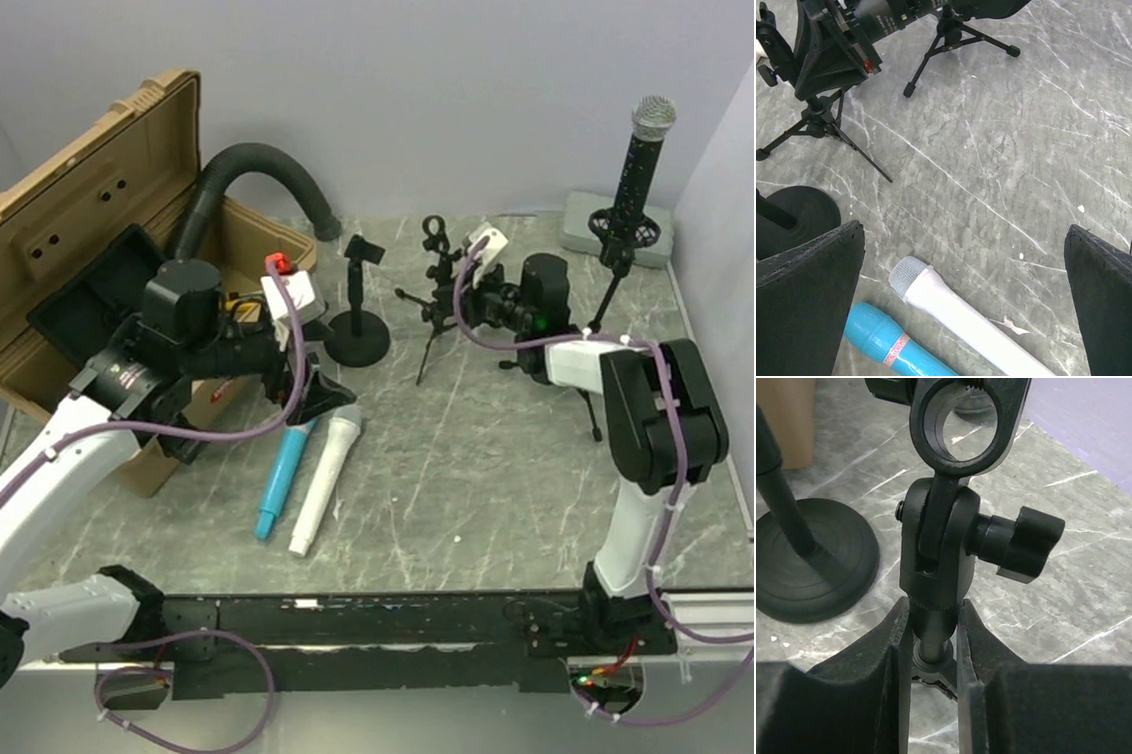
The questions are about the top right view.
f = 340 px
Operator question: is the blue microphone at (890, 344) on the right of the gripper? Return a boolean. false
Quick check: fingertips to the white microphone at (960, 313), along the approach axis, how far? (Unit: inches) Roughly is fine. ~2in
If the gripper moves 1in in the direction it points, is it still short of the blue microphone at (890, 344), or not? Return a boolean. false
